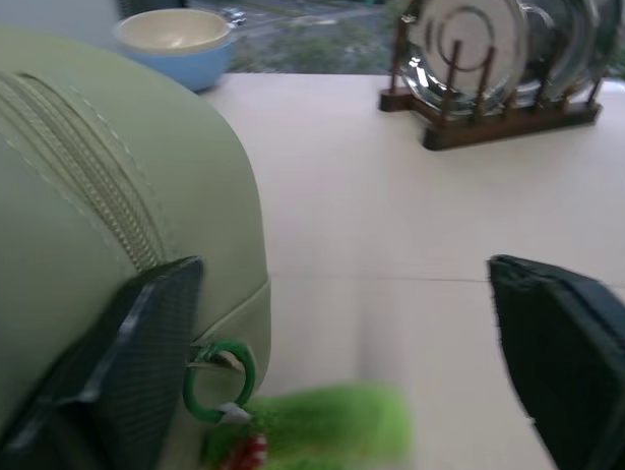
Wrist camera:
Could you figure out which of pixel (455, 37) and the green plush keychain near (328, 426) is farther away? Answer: pixel (455, 37)
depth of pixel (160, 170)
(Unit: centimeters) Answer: 10.1
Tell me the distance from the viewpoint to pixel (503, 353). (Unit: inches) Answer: 3.7
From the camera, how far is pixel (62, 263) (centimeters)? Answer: 7.1
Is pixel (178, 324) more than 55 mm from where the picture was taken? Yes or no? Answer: yes
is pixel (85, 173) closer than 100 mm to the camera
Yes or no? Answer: yes
